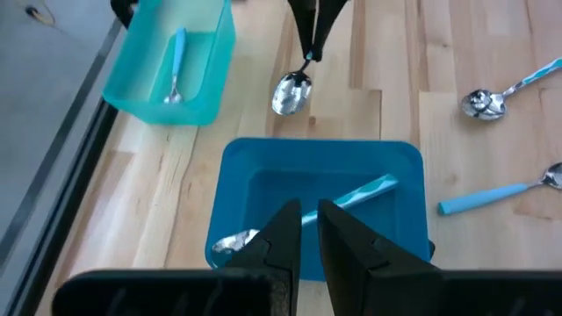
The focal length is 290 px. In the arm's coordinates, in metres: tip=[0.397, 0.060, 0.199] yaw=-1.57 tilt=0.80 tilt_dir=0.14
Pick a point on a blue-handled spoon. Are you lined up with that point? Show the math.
Blue-handled spoon: at (180, 43)
Going straight down, the gripper lands at: (322, 262)
Offset right in the image: about -0.192 m
Offset up in the image: about 0.309 m
Image right, in the arm's axes = (cos(yaw), sin(yaw)) = (cos(-1.57), sin(-1.57)) = (0.001, -1.000)
Image up, in the arm's axes = (-sin(yaw), cos(yaw)) = (1.000, 0.001)
Move = offset right * image right + offset up * image up = -0.192 * (0.001, -1.000) + 0.309 * (1.000, 0.001) = (0.309, 0.192) m
Goal = tip + move = (0.397, 0.060) + (0.309, 0.192) = (0.706, 0.252) m
Length of the move = sqrt(0.309^2 + 0.192^2) = 0.364 m
Lined up (within 0.02 m)? 0.364 >= 0.02, so no
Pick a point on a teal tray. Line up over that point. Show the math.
Teal tray: at (139, 82)
Going straight down, the gripper lands at: (322, 262)
Offset right in the image: about -0.236 m
Offset up in the image: about 0.235 m
Image right, in the arm's axes = (cos(yaw), sin(yaw)) = (cos(-1.57), sin(-1.57)) = (0.001, -1.000)
Image up, in the arm's axes = (-sin(yaw), cos(yaw)) = (1.000, 0.001)
Move = offset right * image right + offset up * image up = -0.236 * (0.001, -1.000) + 0.235 * (1.000, 0.001) = (0.235, 0.236) m
Goal = tip + move = (0.397, 0.060) + (0.235, 0.236) = (0.632, 0.296) m
Length of the move = sqrt(0.235^2 + 0.236^2) = 0.333 m
Lined up to begin with (within 0.02 m)? 0.333 >= 0.02, so no
